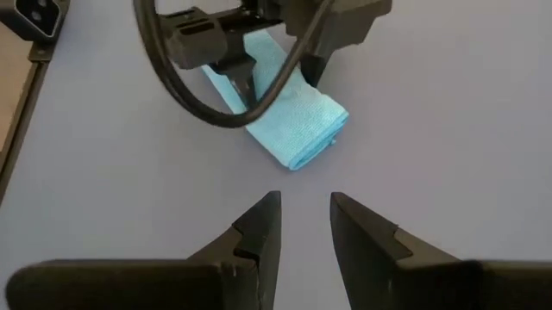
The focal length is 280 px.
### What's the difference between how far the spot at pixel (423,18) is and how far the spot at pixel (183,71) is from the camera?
48mm

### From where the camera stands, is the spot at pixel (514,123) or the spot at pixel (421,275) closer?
the spot at pixel (421,275)

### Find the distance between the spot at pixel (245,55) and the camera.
214mm

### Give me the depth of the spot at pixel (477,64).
336mm

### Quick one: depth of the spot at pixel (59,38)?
316mm

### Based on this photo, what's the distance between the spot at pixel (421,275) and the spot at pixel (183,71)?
311mm

